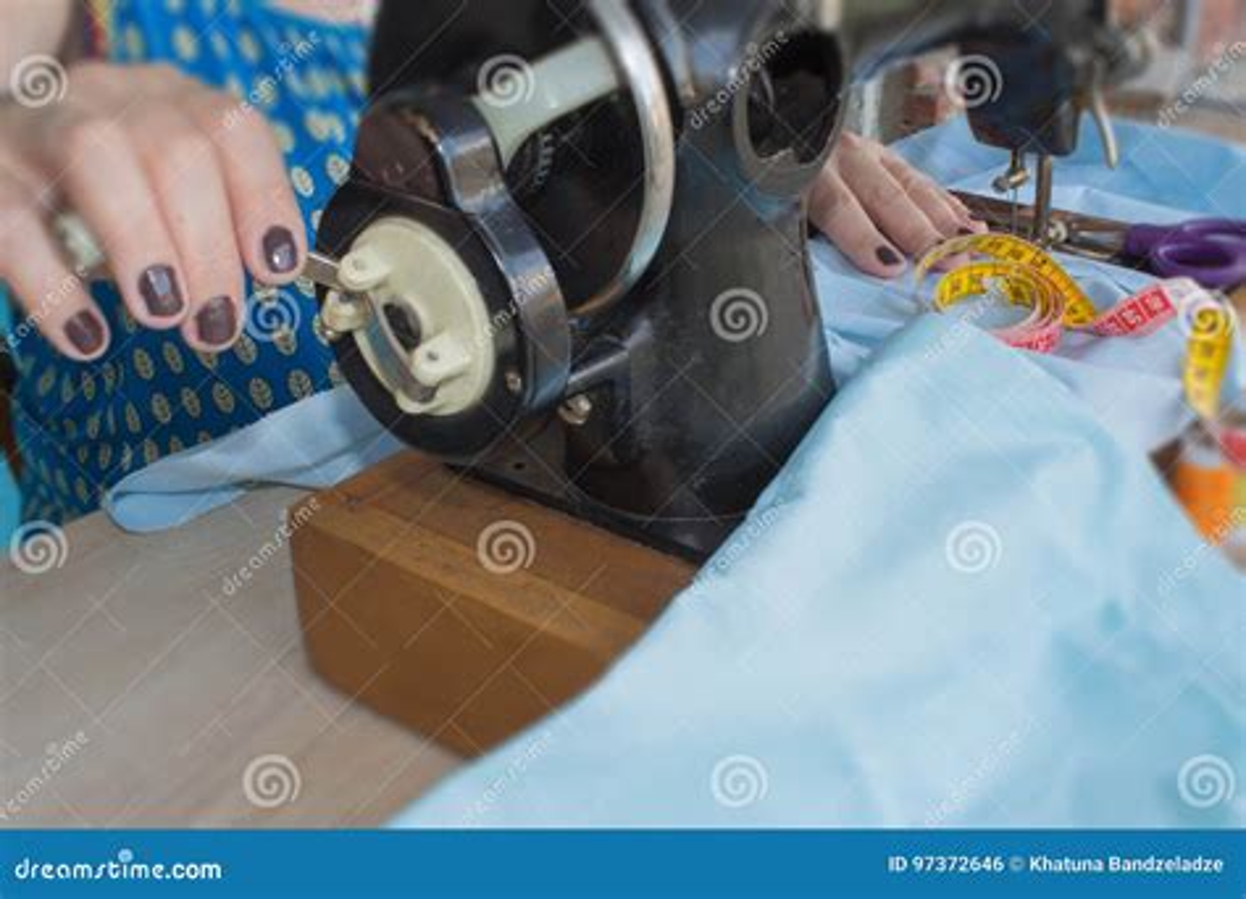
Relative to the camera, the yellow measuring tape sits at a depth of 134.4 centimeters.
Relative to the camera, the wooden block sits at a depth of 109.9 centimeters.
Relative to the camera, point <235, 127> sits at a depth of 100.1 centimeters.
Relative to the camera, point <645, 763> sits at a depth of 99.4 centimeters.
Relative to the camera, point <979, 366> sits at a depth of 112.4 centimeters.
